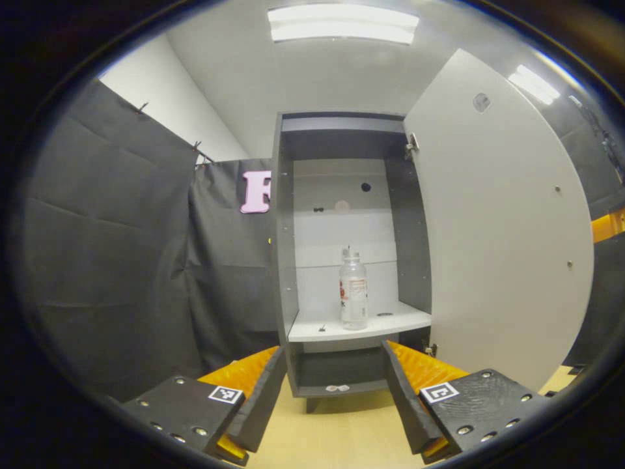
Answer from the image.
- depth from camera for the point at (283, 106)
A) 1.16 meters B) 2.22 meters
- B) 2.22 meters
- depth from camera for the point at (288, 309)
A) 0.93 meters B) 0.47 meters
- B) 0.47 meters
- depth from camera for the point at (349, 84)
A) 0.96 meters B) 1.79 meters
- B) 1.79 meters
